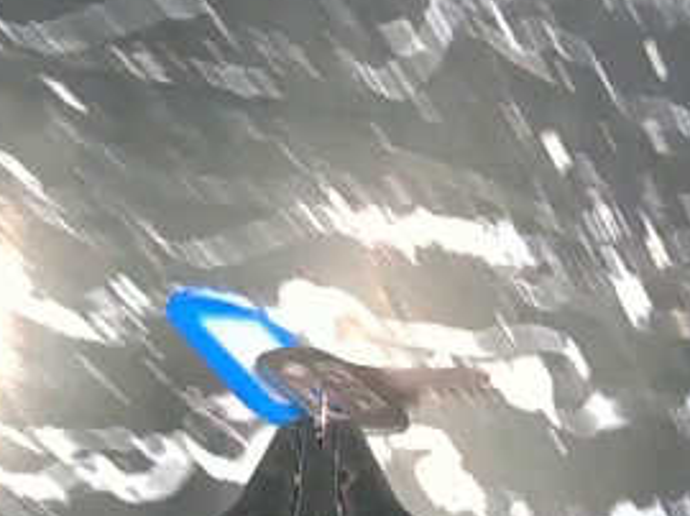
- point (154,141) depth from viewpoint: 33.4 centimetres
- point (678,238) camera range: 35.1 centimetres
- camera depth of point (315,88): 34.2 centimetres
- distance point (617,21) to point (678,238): 7.9 centimetres
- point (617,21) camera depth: 35.5 centimetres
